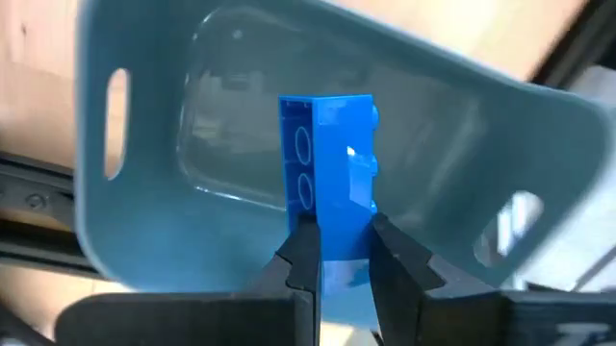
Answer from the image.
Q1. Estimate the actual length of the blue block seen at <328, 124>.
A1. ~4.9 centimetres.

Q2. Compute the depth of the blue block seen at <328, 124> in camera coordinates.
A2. ~9.0 centimetres.

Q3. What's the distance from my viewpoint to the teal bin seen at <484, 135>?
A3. ~19.8 centimetres.

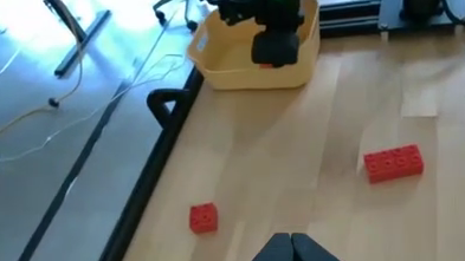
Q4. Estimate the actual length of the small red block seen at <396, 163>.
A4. ~6.6 centimetres.

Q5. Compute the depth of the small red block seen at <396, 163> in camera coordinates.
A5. ~46.0 centimetres.

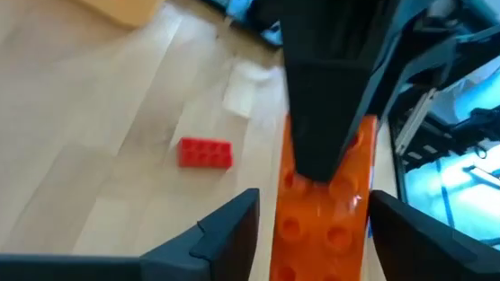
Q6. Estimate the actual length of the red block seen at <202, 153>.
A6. ~6.6 centimetres.

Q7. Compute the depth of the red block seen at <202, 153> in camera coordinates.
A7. ~36.1 centimetres.

